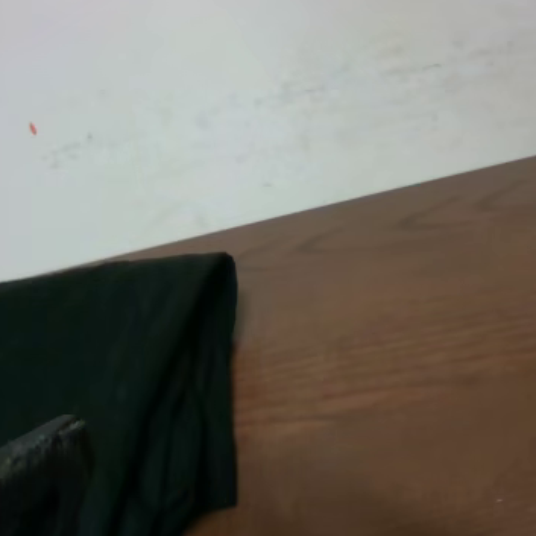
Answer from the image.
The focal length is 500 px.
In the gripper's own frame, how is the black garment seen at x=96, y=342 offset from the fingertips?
Left by 15.0 centimetres, down by 11.2 centimetres and forward by 19.3 centimetres
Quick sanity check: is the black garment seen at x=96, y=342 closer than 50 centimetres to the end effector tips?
Yep
